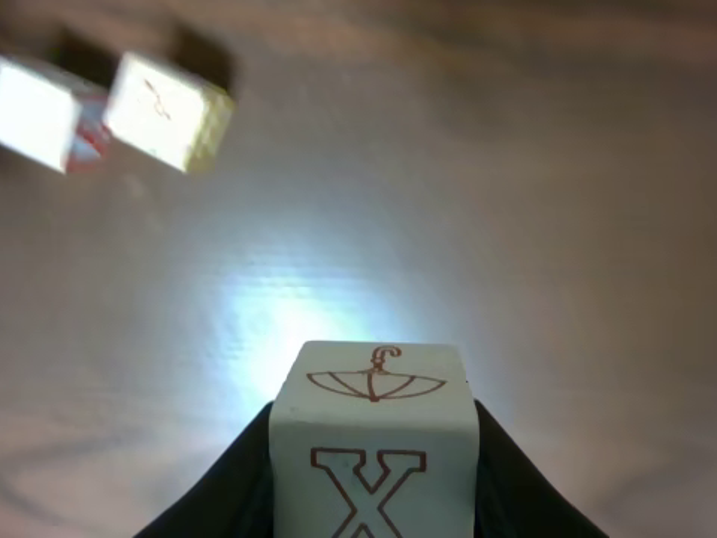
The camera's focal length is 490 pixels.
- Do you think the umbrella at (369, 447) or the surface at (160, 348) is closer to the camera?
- The umbrella at (369, 447)
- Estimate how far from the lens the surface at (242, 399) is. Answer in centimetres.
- About 24.3 centimetres
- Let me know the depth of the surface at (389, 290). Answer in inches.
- About 8.7 inches
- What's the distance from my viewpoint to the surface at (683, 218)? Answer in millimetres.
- About 204 millimetres
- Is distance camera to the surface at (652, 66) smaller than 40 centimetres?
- Yes
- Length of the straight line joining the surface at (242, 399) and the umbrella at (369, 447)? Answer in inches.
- About 7.2 inches
